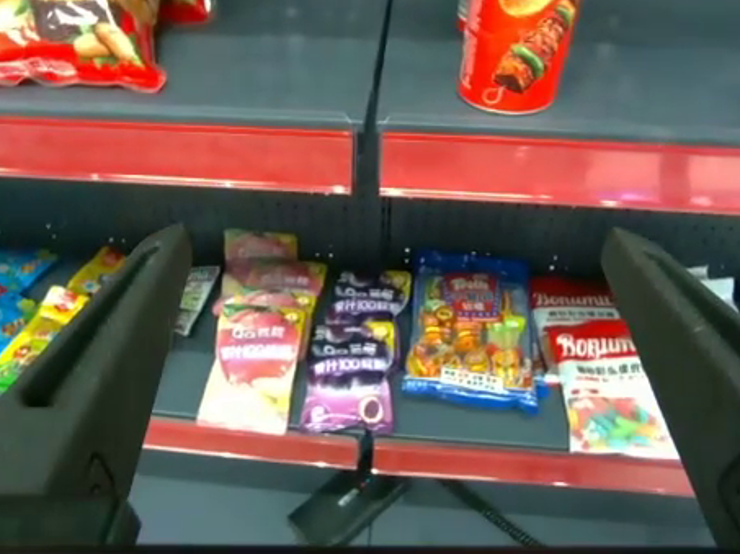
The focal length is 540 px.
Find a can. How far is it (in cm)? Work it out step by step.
Location: (521, 15)
Edge pixels: (464, 29), (568, 42)
Span in the image = √((568 - 464)² + (42 - 29)²) = 105 px
Physical span ≈ 6.2 cm
Distance = focal length × physical span / span in the image = 540 × 6.2 / 105 = 31.9 cm
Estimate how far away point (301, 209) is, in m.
0.768
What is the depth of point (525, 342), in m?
0.679
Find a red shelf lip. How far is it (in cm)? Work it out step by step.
Location: (257, 159)
Edge pixels: (94, 180), (96, 122)
Span in the image = √((96 - 94)² + (180 - 122)²) = 58 px
Physical span ≈ 3.9 cm
Distance = focal length × physical span / span in the image = 540 × 3.9 / 58 = 36.3 cm
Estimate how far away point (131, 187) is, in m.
0.772
